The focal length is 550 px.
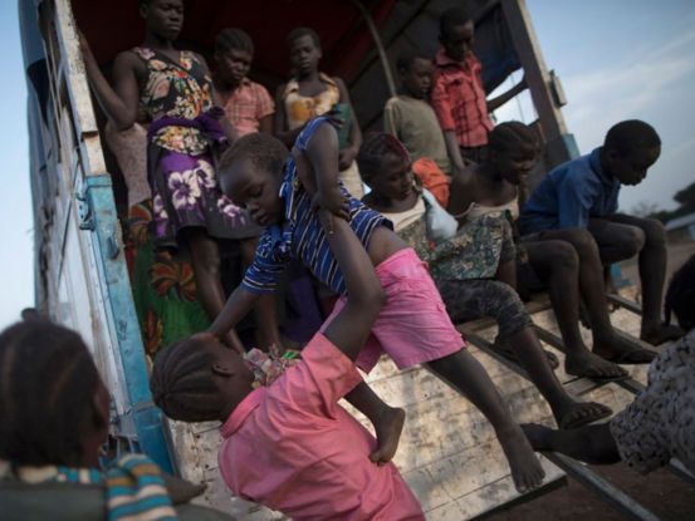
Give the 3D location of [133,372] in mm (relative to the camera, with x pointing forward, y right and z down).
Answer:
(2187, -867, 454)

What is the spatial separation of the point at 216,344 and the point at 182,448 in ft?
2.35

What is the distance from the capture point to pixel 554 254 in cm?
276

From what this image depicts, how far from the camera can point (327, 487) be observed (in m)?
1.28

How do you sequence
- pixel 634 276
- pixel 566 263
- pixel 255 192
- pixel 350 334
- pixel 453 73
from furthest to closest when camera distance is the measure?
pixel 634 276 → pixel 453 73 → pixel 566 263 → pixel 255 192 → pixel 350 334

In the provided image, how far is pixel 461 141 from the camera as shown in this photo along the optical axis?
4.36 metres

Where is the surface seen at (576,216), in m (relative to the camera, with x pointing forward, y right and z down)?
(3.11, 1.28, -0.25)

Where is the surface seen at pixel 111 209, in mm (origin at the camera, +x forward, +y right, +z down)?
(2375, -1043, -227)

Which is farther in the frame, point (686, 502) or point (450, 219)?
point (450, 219)

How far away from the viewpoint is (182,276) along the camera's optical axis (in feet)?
11.2

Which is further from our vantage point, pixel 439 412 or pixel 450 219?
pixel 450 219

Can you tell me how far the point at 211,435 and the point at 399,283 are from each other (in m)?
0.91

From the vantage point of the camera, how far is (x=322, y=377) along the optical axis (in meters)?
1.26

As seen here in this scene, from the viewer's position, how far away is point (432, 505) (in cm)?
212

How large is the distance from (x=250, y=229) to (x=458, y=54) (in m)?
2.44

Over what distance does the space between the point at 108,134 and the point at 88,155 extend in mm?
1085

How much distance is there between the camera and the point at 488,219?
8.67ft

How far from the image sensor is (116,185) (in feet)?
14.5

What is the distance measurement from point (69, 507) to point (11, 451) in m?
0.12

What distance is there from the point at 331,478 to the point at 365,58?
464 centimetres

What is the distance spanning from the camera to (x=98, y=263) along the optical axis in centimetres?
240

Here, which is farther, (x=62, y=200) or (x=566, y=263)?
(x=62, y=200)

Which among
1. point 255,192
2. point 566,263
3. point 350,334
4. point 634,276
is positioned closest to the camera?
point 350,334
